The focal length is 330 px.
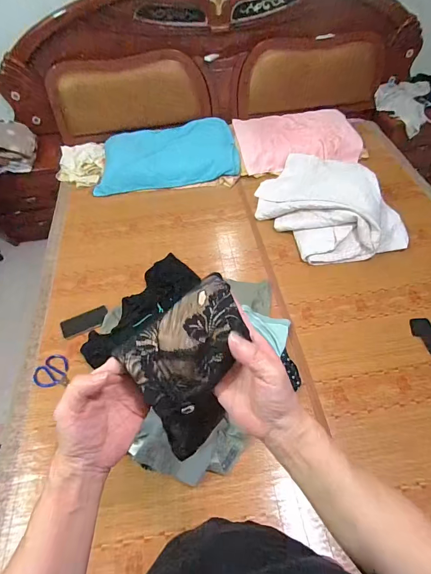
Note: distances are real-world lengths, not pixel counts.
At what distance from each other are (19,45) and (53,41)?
158mm

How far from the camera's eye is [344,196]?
4.336 ft

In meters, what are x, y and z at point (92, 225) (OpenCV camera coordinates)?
(-0.543, -0.273, 1.475)

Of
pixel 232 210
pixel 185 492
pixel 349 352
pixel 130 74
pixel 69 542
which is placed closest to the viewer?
pixel 69 542

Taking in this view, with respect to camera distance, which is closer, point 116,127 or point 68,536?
point 68,536

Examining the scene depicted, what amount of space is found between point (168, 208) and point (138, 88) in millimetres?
777

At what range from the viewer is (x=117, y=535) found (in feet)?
2.568

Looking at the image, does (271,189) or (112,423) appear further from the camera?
(271,189)

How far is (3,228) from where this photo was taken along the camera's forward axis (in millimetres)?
1866

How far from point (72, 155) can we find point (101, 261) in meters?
0.745

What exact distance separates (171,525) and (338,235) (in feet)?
3.487

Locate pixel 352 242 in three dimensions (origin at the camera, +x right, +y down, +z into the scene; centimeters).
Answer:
(52.4, -17.2, 126.8)

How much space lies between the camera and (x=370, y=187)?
1330 mm

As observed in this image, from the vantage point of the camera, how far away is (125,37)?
5.390ft

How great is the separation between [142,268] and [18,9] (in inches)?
71.66

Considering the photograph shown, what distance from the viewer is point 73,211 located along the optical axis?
5.000 ft

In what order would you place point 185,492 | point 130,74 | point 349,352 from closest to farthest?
point 185,492, point 349,352, point 130,74

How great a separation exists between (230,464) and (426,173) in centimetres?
189.2

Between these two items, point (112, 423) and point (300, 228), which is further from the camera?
point (300, 228)

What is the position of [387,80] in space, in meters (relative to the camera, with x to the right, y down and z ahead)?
(0.932, -1.117, 1.775)

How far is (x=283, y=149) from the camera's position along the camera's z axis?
158.1 cm

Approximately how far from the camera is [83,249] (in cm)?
136.7

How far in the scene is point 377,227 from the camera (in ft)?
3.989
